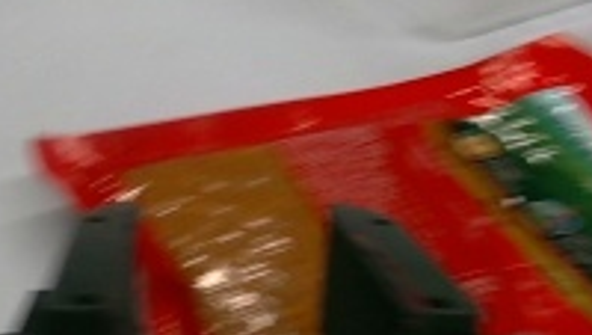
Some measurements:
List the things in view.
A shiny red packet with brown and green areas, two dark gripper fingers, and a whitish surface.

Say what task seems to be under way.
Picking up or placing an item

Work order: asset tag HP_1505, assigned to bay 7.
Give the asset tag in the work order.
HP_1505

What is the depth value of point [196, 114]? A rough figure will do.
Close to 21 cm.

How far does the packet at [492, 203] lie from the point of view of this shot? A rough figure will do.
The packet at [492, 203] sits about 21 cm away.

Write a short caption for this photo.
Blurry close-up from a robot gripper

